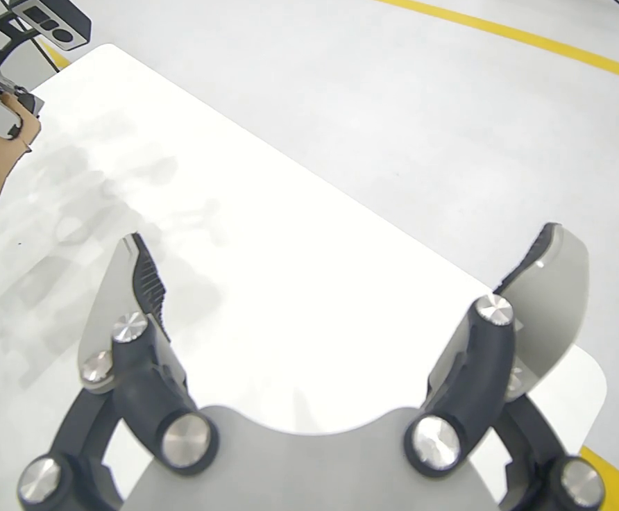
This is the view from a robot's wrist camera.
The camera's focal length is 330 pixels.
Between the point at <39, 239> and the point at <336, 325>, the greater distance from the camera belongs to the point at <39, 239>.
Measured from the camera, the point at <224, 347> is 36.6cm away.
Behind the point at <166, 398>, at a greater camera distance, sits the point at <352, 194>, by 105.3cm.
Of the pair the point at <171, 264> and the point at <57, 176>, the one farther out is the point at <57, 176>.
